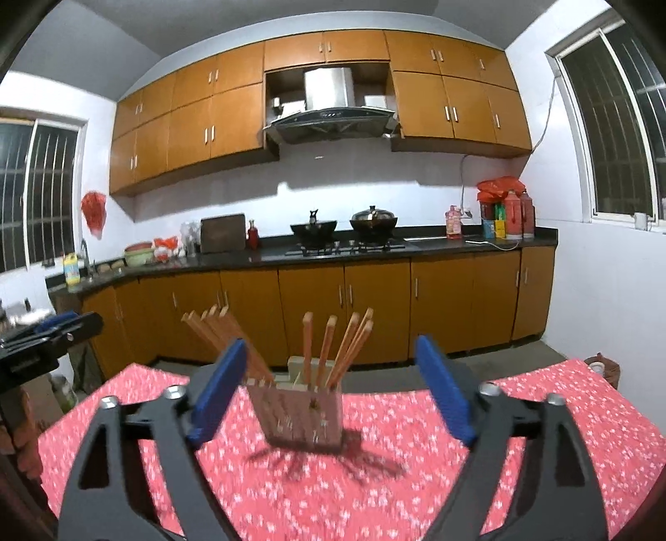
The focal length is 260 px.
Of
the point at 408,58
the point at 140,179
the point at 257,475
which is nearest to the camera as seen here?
the point at 257,475

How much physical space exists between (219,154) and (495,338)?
2245mm

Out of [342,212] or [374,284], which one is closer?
[374,284]

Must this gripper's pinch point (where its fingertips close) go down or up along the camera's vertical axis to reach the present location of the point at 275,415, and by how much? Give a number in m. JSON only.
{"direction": "down", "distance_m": 0.169}

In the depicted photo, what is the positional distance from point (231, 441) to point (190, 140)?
1883mm

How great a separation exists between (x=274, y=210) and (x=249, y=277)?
687mm

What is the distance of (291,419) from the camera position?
0.310m

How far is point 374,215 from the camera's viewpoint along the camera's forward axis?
1.541 m

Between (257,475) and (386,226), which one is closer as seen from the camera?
(257,475)

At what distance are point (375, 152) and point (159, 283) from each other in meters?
1.832

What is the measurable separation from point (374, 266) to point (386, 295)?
0.178 meters

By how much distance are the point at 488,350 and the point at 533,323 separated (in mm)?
407

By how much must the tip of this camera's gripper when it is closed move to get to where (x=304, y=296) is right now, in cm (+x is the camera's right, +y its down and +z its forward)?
(-16.2, 11.3, 131.1)

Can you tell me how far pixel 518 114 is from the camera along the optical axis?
1302mm

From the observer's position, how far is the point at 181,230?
6.061 ft

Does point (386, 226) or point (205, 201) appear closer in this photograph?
point (386, 226)

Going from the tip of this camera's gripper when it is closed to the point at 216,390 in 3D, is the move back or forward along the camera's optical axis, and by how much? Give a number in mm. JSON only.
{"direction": "back", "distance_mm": 45}

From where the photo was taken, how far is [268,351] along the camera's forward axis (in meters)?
1.528

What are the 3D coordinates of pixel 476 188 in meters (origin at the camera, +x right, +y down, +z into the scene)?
(1.171, -0.668, 1.783)

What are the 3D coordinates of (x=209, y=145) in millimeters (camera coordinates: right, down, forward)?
(-848, -862, 1483)

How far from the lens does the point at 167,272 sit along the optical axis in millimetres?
1461

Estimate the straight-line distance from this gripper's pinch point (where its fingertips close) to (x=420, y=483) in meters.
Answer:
0.295

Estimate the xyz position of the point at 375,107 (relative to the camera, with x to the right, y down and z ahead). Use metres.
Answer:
(0.262, -0.988, 1.325)

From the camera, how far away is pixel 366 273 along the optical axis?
55.05 inches

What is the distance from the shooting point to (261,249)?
181.3 centimetres

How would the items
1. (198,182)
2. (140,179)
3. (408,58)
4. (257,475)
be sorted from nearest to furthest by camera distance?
(257,475) → (408,58) → (140,179) → (198,182)

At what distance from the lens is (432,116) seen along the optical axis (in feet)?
4.525
